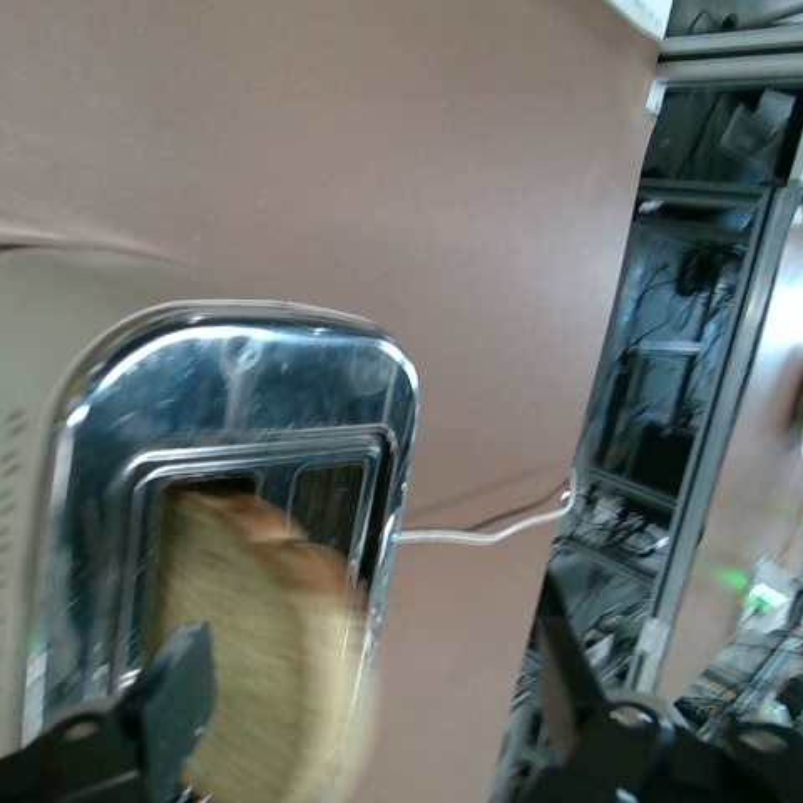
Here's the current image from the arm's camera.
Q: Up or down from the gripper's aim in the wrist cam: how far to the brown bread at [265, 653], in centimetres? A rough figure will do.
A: 2 cm down.
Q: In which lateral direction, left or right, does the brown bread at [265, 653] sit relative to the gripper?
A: Left.
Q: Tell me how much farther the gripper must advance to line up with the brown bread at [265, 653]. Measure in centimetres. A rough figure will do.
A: 3 cm.
